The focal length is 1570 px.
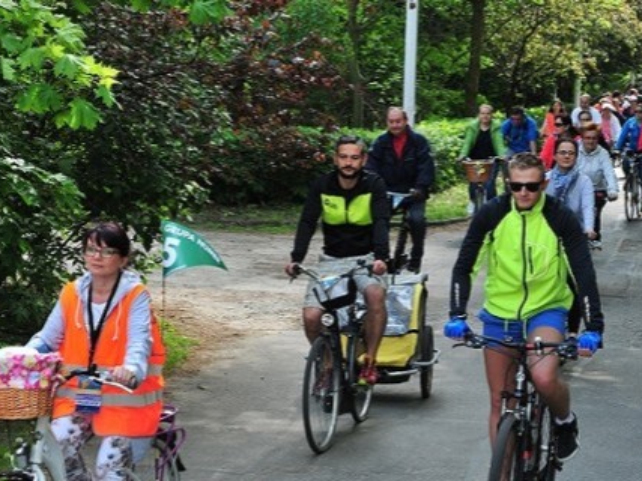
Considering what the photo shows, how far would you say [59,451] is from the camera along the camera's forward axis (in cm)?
607

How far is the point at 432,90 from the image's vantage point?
126 feet

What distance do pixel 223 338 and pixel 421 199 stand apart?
2.12 metres

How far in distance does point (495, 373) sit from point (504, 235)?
0.67m

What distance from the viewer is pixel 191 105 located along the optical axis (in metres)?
12.6

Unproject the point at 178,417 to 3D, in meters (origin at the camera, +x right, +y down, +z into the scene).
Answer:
(-0.95, 1.18, 10.47)

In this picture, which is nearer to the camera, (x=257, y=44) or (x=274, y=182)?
(x=257, y=44)

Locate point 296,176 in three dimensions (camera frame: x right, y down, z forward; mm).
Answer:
(-385, -1023, 25103)

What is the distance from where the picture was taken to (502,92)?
45.1 metres

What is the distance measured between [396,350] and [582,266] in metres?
3.26

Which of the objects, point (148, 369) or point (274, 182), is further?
point (274, 182)

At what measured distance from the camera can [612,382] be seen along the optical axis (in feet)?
38.9

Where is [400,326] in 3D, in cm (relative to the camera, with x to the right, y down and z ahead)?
(54, 58, 1059)

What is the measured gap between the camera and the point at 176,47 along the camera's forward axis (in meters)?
12.7

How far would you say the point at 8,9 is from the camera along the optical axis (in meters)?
7.96

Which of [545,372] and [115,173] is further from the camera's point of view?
[115,173]

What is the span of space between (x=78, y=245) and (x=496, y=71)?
106 ft

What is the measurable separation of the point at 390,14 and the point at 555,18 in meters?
6.98

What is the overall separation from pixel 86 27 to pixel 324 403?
3.93 m

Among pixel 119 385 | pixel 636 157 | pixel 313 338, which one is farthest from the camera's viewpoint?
pixel 636 157

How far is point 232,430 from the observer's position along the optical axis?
33.1ft

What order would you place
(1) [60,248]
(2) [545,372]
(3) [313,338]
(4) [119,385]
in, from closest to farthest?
(4) [119,385], (2) [545,372], (3) [313,338], (1) [60,248]

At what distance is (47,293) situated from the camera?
12.0 m
